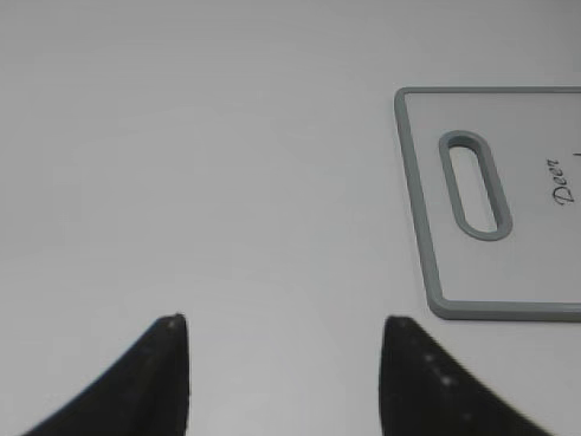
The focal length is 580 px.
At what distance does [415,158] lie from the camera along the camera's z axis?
466 mm

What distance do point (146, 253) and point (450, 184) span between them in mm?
234

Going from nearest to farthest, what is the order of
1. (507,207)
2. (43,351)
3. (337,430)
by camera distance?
(337,430) → (43,351) → (507,207)

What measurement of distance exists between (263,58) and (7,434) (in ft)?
1.254

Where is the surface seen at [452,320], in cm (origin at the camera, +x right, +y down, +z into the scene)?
(10.5, 6.6, 38.2)

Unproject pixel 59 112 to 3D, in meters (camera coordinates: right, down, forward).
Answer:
(-0.204, -0.093, 0.508)

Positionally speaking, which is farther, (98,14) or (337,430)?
(98,14)

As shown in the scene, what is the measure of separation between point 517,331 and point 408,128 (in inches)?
7.46

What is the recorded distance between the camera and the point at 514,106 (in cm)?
50.5

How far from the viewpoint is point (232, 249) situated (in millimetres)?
415

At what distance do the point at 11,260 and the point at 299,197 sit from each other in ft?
0.701

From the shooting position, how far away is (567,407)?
0.347 m

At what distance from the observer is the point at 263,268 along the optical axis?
0.405 metres

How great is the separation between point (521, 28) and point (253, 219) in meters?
0.354

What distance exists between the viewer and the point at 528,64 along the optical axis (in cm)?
55.0

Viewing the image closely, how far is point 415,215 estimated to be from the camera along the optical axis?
0.432 meters

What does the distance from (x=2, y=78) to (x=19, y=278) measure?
236mm

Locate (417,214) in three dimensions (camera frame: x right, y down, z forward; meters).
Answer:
(0.093, -0.003, 0.432)

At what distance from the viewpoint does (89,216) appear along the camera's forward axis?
1.425ft

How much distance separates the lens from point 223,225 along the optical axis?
430mm

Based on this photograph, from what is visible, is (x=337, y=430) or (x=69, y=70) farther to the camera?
(x=69, y=70)

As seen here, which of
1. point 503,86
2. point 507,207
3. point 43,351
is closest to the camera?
point 43,351

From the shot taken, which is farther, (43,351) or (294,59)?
(294,59)
